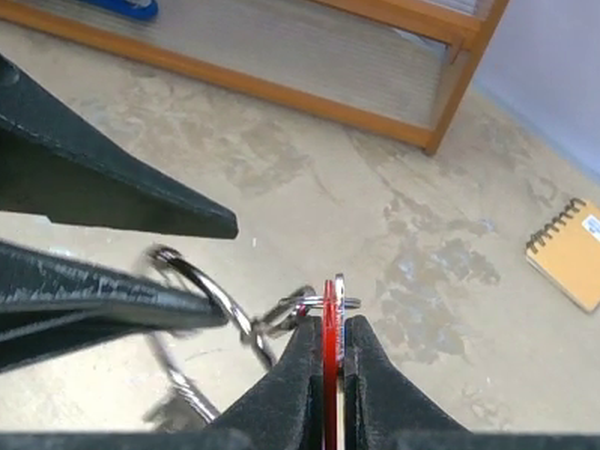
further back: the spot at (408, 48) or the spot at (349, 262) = spot at (408, 48)
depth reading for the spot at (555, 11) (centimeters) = 59.5
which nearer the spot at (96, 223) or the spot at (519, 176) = spot at (96, 223)
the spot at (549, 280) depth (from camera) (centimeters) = 54.3
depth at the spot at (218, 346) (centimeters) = 47.3
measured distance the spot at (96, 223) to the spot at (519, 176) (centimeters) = 51.5
